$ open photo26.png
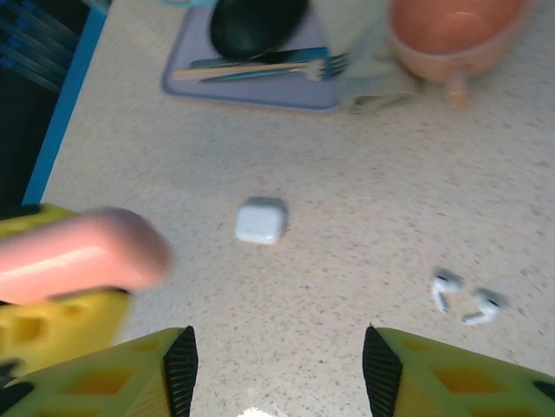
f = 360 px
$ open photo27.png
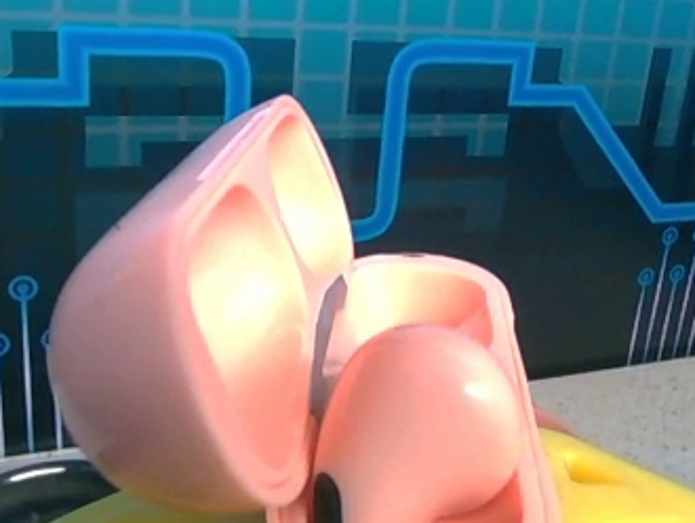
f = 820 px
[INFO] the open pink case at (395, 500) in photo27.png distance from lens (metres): 0.06
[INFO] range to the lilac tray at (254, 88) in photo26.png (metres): 0.47
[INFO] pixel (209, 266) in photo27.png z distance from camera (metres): 0.06
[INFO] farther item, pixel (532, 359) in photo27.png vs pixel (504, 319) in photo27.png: pixel (532, 359) in photo27.png
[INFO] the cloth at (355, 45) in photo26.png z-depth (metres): 0.39
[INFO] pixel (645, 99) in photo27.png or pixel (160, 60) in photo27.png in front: pixel (160, 60) in photo27.png
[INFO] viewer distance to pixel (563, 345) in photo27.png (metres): 0.74
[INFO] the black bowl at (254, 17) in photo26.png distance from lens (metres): 0.49
